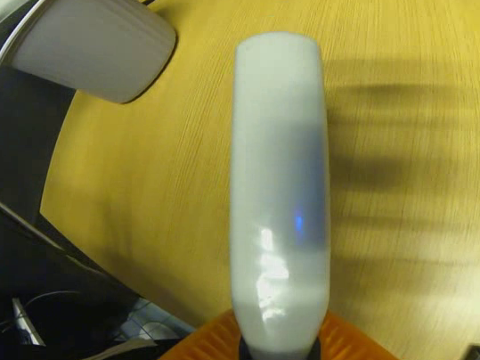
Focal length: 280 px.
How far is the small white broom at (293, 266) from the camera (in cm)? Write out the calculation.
Real span ≈ 3.5 cm
Opposite edges: (230, 266), (329, 266)
Apparent span = 329 - 230 = 99 px
Depth = focal length * real span / apparent span = 280 * 3.5 / 99 = 9.9 cm
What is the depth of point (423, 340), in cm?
18.6
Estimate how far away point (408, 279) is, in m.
0.20
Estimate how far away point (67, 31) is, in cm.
21.2
